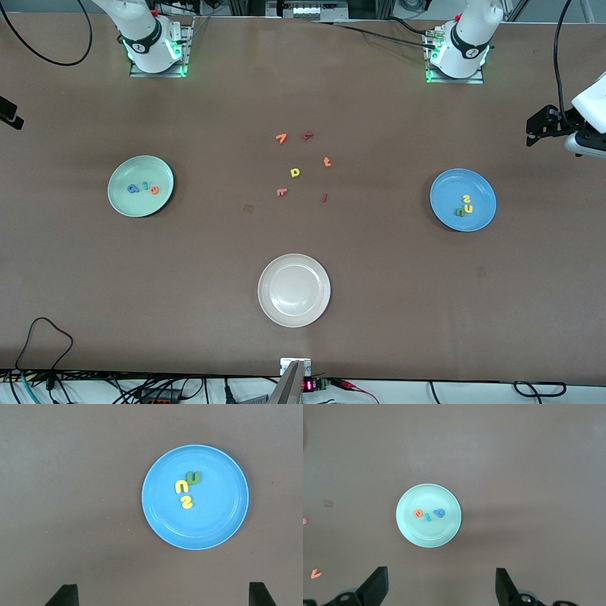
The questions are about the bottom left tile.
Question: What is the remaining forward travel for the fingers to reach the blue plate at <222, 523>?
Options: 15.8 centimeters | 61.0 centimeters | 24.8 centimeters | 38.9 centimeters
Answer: 38.9 centimeters

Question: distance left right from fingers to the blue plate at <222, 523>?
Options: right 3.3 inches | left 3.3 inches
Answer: right 3.3 inches

